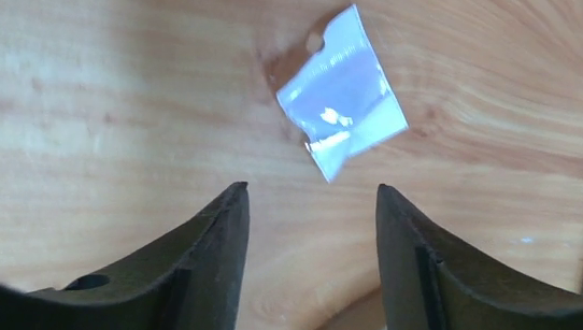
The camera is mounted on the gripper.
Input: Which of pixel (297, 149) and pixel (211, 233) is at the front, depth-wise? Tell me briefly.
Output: Closer: pixel (211, 233)
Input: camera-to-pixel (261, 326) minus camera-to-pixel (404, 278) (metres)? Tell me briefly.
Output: The gap is 0.155 metres.
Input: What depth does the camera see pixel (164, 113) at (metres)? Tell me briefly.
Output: Its depth is about 0.197 metres.
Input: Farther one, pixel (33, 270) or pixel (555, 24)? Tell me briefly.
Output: Pixel (555, 24) sits farther back.
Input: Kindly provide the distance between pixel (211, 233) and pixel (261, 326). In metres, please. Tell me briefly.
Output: Best guess: 0.172 metres.
